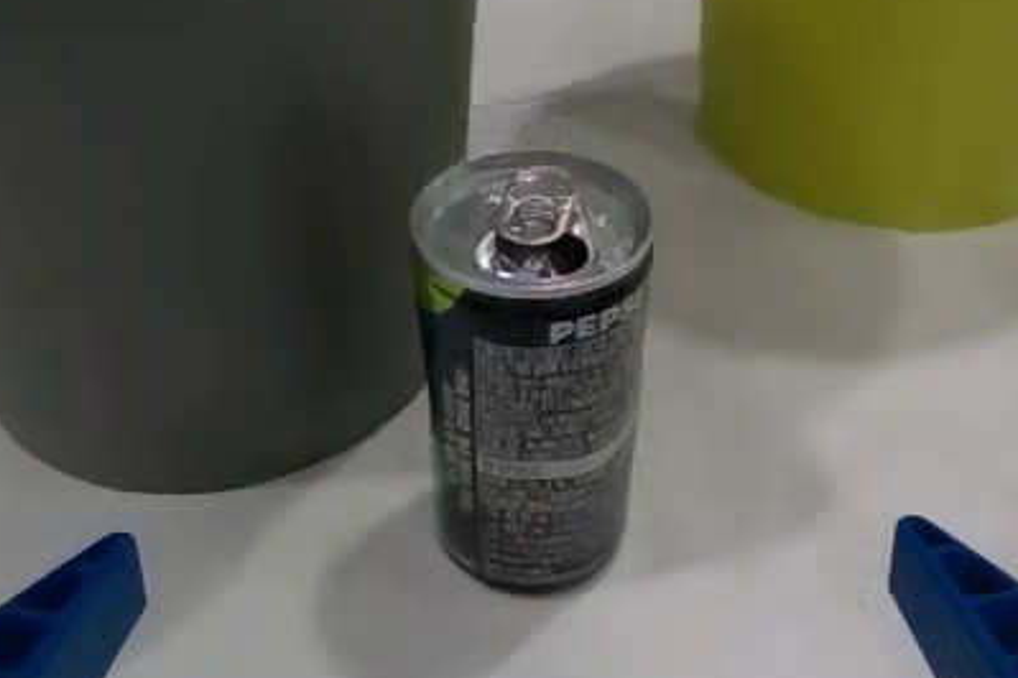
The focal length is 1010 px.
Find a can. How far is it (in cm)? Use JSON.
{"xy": [534, 373], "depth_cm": 20.8}
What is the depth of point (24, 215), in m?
0.22
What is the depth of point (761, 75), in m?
0.38
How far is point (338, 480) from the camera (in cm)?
28.8
